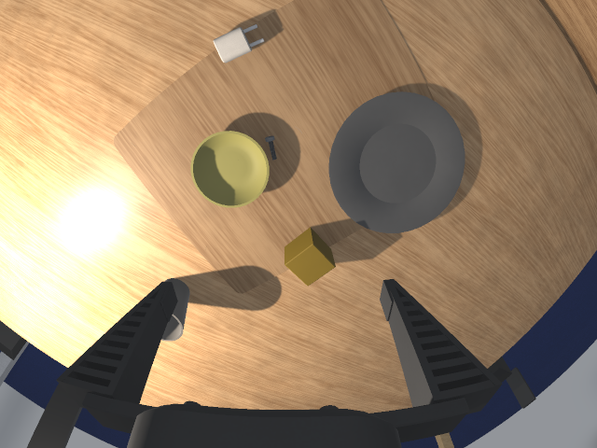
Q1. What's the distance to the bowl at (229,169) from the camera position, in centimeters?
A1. About 37.2 cm.

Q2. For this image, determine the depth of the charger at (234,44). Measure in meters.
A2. It's roughly 0.289 m from the lens.

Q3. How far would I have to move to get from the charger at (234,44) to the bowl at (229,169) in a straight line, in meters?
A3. About 0.154 m apart.

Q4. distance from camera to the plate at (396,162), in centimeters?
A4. Roughly 37.6 cm.

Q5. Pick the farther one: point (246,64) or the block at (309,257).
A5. The block at (309,257) sits farther back.

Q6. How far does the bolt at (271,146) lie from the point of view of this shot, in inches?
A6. 14.1 in, roughly.

